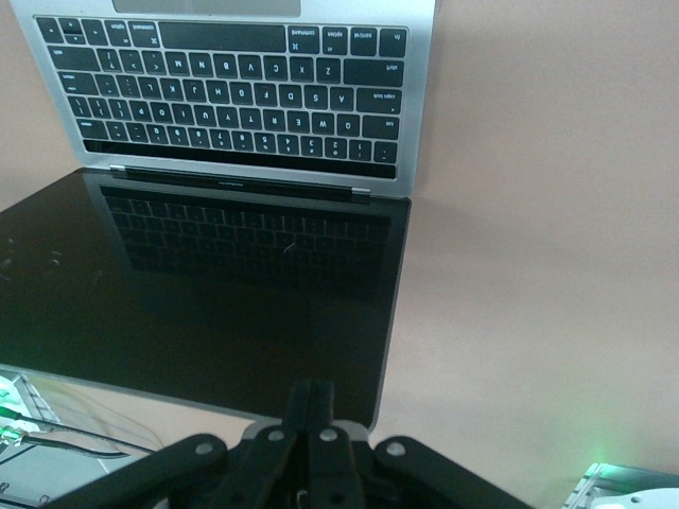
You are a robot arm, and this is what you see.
laptop position in the image ... x=234, y=95
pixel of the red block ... not in the image
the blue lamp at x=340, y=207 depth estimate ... not in this picture
